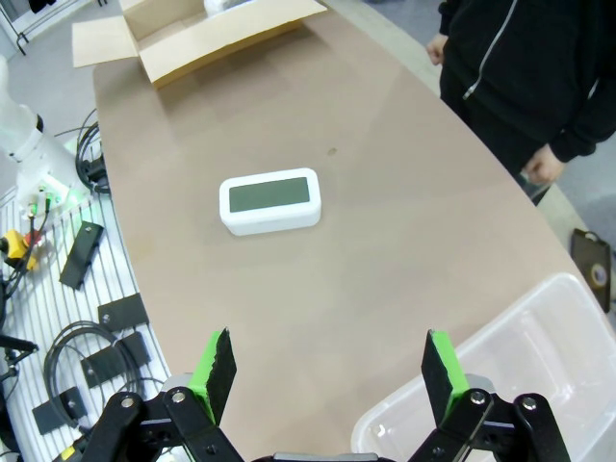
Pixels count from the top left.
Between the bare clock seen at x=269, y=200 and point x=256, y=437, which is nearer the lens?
point x=256, y=437

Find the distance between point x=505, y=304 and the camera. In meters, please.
0.365

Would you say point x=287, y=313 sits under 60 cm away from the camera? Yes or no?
Yes.

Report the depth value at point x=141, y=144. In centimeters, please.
54.4

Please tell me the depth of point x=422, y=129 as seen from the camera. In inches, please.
18.9

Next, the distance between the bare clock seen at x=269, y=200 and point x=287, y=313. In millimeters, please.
135

